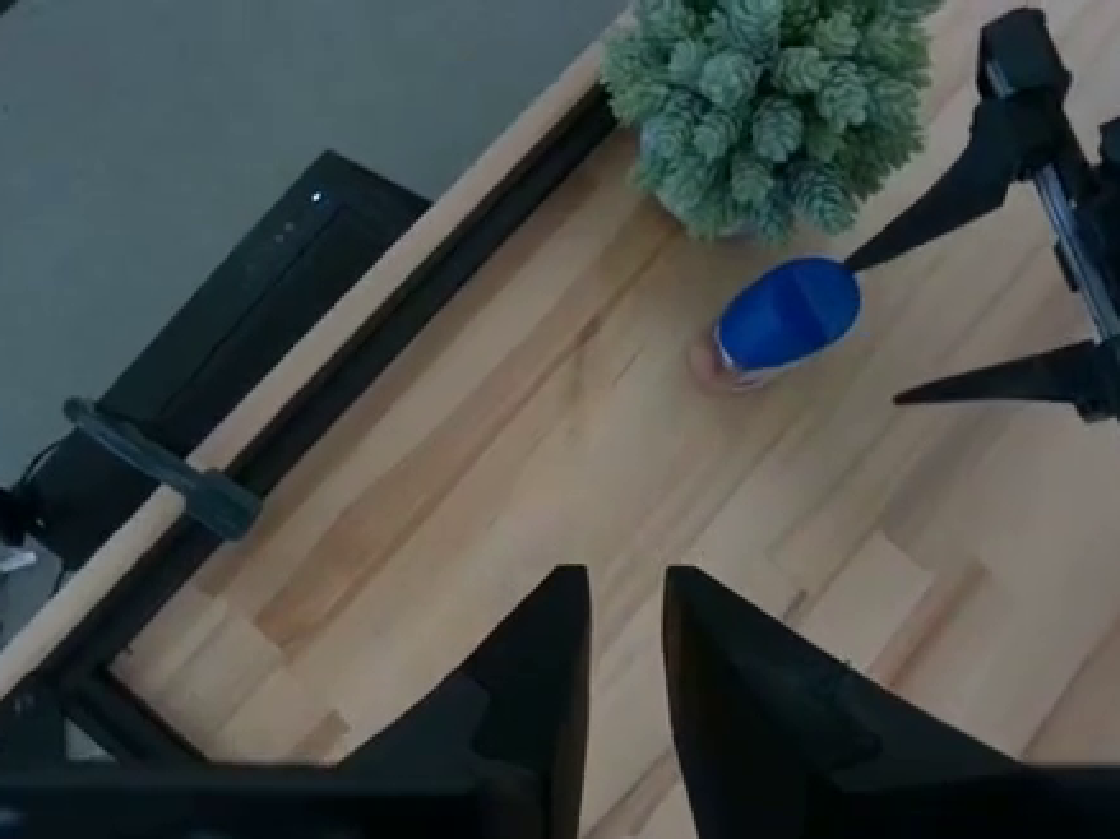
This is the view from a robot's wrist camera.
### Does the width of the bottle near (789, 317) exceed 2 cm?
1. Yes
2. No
1. Yes

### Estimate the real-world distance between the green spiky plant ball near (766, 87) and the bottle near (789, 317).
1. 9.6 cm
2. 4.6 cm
1. 9.6 cm

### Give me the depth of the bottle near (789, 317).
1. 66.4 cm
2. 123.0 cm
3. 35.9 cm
3. 35.9 cm

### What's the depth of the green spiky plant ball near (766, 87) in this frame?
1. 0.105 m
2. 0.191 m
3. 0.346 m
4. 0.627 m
3. 0.346 m

